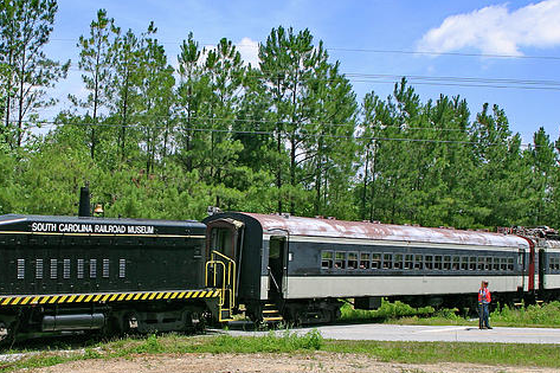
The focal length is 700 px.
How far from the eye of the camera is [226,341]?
18.8 meters

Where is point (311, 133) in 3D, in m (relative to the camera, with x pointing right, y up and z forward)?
(1.73, 2.99, 40.60)

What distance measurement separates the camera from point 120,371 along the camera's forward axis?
566 inches

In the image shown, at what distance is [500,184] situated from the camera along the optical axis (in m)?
53.7

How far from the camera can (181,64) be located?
37.3 meters

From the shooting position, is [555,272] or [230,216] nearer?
[230,216]

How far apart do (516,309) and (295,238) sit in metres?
16.0

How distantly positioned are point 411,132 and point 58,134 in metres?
25.2

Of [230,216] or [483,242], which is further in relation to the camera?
[483,242]

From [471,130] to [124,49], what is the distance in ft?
112

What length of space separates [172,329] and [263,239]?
4329 millimetres

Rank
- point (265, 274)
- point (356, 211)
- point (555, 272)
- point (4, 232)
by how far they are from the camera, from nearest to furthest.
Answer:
point (4, 232)
point (265, 274)
point (555, 272)
point (356, 211)

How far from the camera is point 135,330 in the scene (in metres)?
19.7

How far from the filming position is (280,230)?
76.6ft

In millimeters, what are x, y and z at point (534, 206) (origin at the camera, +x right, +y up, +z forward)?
(19598, -1699, 57539)

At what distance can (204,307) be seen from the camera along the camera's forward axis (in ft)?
71.3

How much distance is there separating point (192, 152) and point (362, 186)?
14.4m

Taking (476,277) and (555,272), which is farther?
(555,272)

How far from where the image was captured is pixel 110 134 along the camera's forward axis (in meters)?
36.9

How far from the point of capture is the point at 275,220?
77.8ft

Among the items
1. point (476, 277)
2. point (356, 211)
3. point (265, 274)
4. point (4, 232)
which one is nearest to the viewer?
point (4, 232)

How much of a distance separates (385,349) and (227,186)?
2185 centimetres

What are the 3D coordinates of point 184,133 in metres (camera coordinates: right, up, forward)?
(-5.18, 2.86, 37.44)
